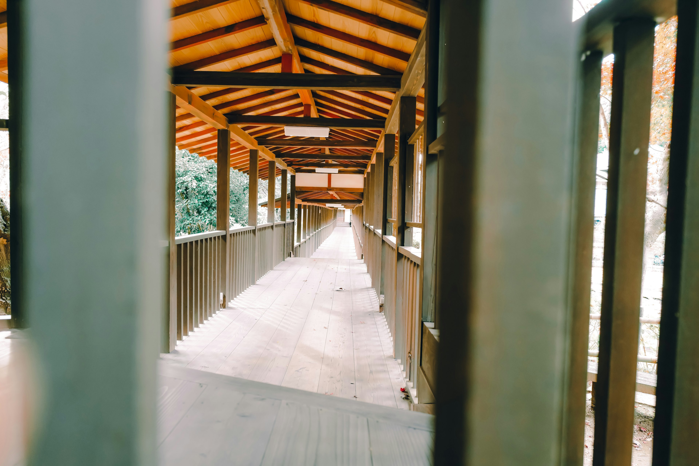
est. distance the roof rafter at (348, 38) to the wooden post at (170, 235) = 2600 mm
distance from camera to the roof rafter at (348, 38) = 4198 mm
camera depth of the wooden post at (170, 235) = 4090 mm
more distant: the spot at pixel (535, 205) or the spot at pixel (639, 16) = the spot at pixel (639, 16)
